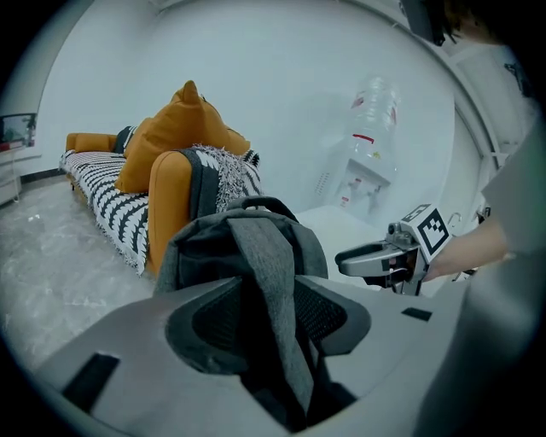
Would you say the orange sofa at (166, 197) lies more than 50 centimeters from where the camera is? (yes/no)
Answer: no
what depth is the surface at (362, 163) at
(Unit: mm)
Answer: approx. 462 millimeters
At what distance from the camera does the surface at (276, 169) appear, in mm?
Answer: approx. 842 millimeters
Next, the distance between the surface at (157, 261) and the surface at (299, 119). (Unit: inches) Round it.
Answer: approx. 39 inches
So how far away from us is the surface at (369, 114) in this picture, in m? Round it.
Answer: approx. 0.44 meters
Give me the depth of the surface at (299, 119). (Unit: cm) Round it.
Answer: approx. 72 centimeters
